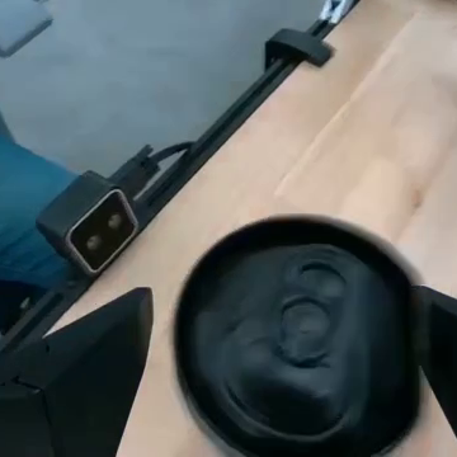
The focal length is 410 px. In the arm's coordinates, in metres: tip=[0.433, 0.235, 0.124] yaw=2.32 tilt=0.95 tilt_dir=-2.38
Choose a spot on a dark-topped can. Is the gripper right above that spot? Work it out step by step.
Dark-topped can: at (300, 333)
Spot straight below the gripper: (285, 299)
Error right in the picture ≈ 0.003 m
Error up in the picture ≈ -0.012 m
Picture right, in the arm's axes = (cos(yaw), sin(yaw)) = (cos(2.32), sin(2.32)) = (-0.681, 0.732)
Picture up, in the arm's axes = (-sin(yaw), cos(yaw)) = (-0.732, -0.681)
Move = error right · picture right + error up · picture up = 0.003 · (-0.681, 0.732) + (-0.012) · (-0.732, -0.681) = (0.007, 0.010) m
Target = tip + move = (0.433, 0.235) + (0.007, 0.010) = (0.440, 0.245) m
Length of the move = √(0.007² + 0.010²) = 0.012 m
Lined up (within 0.02 m)? 0.012 < 0.02, so yes
